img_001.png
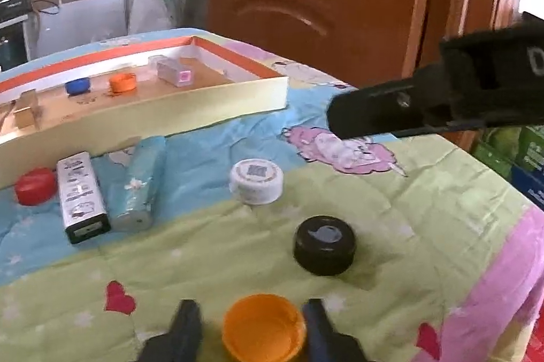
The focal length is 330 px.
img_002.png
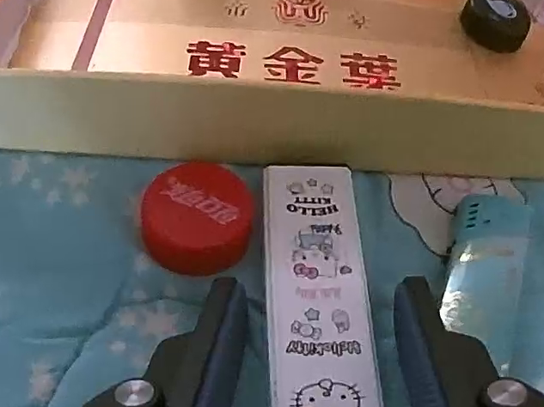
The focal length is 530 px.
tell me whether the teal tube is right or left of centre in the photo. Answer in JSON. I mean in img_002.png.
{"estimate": "right"}
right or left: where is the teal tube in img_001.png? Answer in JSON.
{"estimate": "left"}
